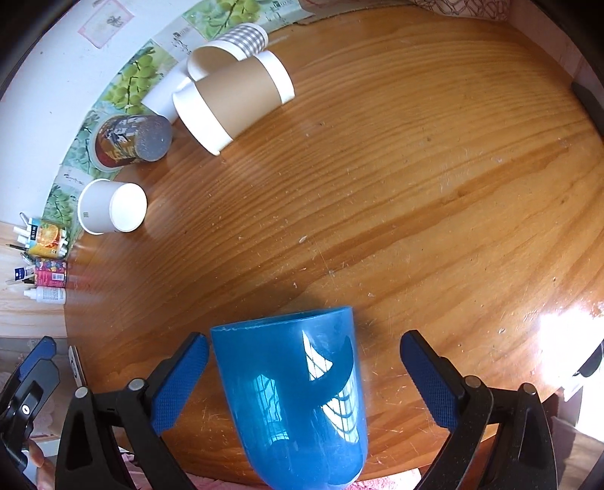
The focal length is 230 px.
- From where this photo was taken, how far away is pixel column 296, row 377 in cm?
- Approx. 8.3 centimetres
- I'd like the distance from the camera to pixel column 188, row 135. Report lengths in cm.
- Approx. 21.1 centimetres
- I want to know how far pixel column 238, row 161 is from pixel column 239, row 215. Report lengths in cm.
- Approx. 5.1 centimetres
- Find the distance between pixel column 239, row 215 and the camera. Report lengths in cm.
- Approx. 16.8 centimetres
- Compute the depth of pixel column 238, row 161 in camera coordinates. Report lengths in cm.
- Approx. 17.6 centimetres
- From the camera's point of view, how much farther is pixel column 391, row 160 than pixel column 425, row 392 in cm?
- Approx. 5.8 centimetres
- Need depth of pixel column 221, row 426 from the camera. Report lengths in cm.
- Approx. 15.3 centimetres
